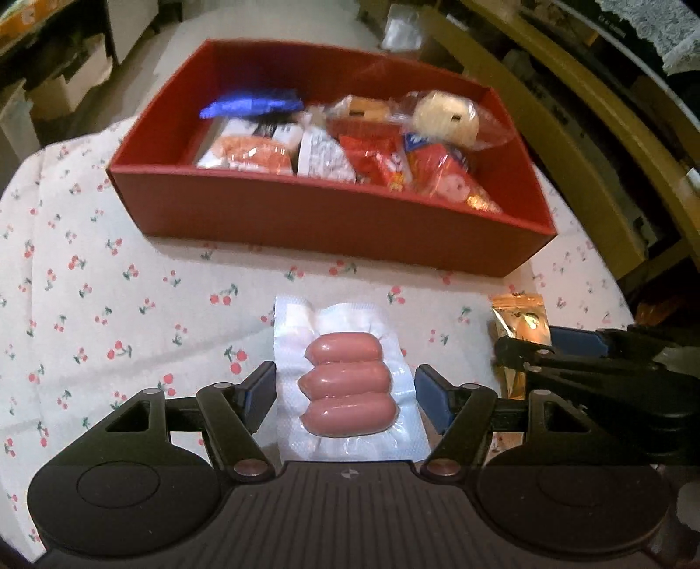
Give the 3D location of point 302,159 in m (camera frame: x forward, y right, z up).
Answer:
(0.201, -0.030, 0.090)

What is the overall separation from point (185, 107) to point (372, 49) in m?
1.070

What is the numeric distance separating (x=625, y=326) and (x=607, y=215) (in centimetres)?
12.7

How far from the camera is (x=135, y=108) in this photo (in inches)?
25.10

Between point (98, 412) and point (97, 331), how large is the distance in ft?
0.176

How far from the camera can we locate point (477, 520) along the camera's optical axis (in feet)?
0.144

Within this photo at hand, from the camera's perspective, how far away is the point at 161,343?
174mm

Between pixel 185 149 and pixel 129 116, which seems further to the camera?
pixel 129 116

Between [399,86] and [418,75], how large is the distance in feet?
0.074

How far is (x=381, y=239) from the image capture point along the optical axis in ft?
0.661

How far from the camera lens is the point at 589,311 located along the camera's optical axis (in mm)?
250

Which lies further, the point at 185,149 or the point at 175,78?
the point at 185,149

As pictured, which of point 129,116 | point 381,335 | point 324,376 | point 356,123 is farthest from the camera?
point 129,116

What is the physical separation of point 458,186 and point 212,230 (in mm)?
169

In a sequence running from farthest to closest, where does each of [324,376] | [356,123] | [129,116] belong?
[129,116], [356,123], [324,376]

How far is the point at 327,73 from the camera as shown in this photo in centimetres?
25.5

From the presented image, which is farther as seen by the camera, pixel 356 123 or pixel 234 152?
pixel 356 123

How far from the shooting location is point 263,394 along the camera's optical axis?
4.85 inches

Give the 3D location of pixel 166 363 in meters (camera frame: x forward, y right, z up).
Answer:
(0.170, -0.108, -0.040)

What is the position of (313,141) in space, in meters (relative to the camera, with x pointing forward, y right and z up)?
(0.217, -0.025, 0.111)

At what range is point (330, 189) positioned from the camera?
15.9 cm

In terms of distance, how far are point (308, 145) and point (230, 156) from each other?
6.1 cm

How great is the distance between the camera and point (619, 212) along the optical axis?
263mm
